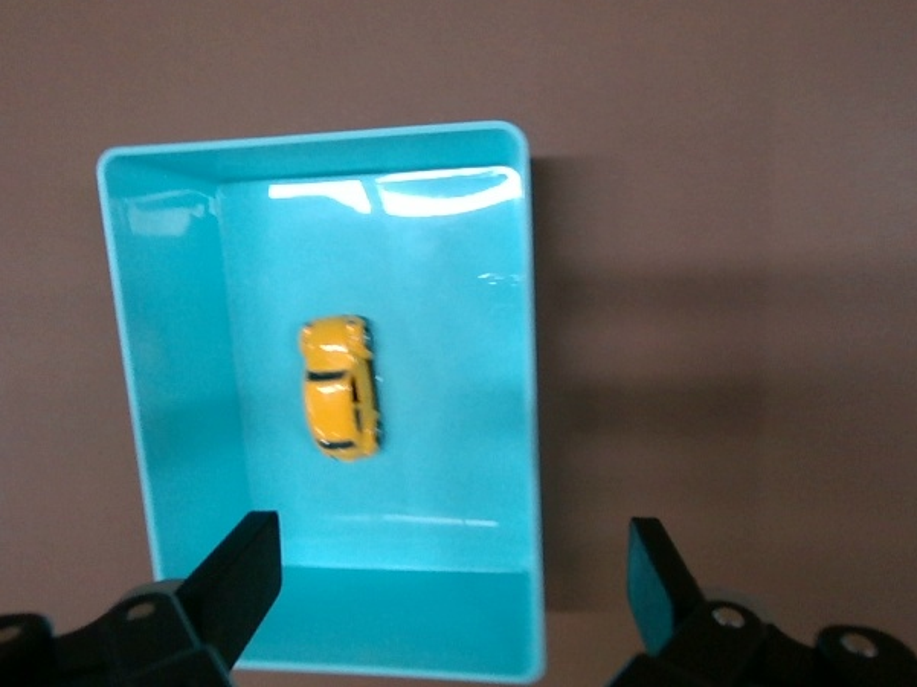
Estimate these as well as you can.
How deep is the turquoise bin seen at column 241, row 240 relative to the fingertips, in the gripper's pointing direction? No need to be exact.
0.27 m.

What two moves in the plane perpendicular to the gripper's axis would put the TCP in line with the turquoise bin? No need to be exact.
0.17 m to the left, then 0.10 m up.

In the direction the gripper is pointing, how far off is the yellow beetle car? No need to be exact.
0.25 m.

Where's the yellow beetle car relative to the claw, left or right?
Left.

